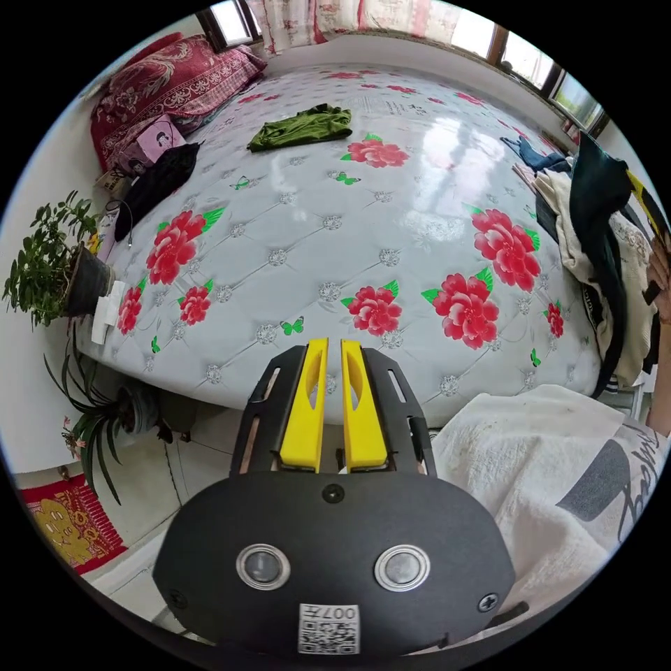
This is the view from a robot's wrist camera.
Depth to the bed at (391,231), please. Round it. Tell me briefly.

Approximately 30 centimetres.

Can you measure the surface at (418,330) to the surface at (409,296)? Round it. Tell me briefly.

Approximately 6 centimetres.

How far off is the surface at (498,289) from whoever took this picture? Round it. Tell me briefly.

28 centimetres, roughly.

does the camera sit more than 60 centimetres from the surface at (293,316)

No.

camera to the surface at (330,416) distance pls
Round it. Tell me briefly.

27 centimetres from the camera.

